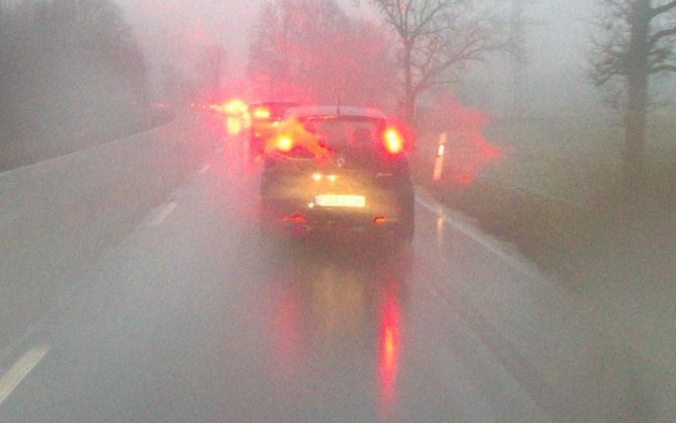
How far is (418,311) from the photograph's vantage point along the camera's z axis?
1385cm

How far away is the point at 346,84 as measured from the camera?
540 inches

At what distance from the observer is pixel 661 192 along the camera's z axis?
88.5 feet

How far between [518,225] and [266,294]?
4845 millimetres

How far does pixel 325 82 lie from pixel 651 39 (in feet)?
47.5

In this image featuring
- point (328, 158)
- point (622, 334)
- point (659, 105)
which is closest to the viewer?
point (622, 334)

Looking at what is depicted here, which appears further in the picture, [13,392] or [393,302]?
[393,302]

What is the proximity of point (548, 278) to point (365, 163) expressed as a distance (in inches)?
98.7

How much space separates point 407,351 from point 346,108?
2.41 metres

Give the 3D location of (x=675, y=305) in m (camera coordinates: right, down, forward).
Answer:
(2.48, 0.66, 10.19)

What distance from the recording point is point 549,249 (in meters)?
15.1

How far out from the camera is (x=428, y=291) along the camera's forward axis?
1379 centimetres

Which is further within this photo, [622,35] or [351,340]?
[622,35]

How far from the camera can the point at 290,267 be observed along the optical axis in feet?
45.1

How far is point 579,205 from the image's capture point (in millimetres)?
16619

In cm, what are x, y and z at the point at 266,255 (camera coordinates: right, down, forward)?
(-71, 41, 1372)

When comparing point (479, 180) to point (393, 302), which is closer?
point (393, 302)

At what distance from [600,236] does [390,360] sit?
3116 mm

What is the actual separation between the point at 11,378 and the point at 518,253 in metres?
7.25

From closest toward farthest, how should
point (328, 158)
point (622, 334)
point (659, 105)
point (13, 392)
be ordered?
point (13, 392)
point (622, 334)
point (328, 158)
point (659, 105)

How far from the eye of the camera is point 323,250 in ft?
45.0

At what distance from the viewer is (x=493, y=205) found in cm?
1981

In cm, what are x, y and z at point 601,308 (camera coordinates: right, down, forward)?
(202, 71, 1061)
